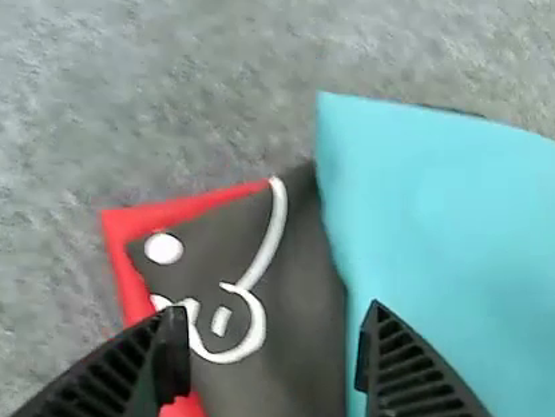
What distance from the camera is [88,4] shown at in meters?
0.254

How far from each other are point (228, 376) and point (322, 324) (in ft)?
0.118

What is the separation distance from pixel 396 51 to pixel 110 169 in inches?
5.62

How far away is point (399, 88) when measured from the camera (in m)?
0.287

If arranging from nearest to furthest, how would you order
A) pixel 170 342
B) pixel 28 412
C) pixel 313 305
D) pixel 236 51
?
1. pixel 28 412
2. pixel 170 342
3. pixel 313 305
4. pixel 236 51

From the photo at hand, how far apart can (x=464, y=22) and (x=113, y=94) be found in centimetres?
17.1

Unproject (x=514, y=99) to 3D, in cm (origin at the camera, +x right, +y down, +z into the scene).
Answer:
(11.1, -5.1, 30.3)

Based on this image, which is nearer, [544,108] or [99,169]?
[99,169]

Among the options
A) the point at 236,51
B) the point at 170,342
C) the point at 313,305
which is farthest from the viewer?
the point at 236,51

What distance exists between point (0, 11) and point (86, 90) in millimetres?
47

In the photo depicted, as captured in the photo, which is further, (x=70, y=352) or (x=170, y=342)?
(x=70, y=352)

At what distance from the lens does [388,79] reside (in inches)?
11.26

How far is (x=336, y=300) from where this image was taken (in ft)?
0.675

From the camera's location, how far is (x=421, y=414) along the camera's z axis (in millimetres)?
96

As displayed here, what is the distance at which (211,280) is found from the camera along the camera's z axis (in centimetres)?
20.5

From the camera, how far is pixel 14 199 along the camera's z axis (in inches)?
8.94

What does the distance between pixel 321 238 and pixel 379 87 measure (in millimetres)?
102

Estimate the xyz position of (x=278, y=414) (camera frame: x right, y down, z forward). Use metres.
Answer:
(0.000, 0.067, 0.196)

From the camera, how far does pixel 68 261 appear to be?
0.228 meters

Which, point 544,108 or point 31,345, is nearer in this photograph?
point 31,345

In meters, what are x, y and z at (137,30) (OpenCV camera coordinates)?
(-0.060, -0.076, 0.258)

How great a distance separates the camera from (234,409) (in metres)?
0.195
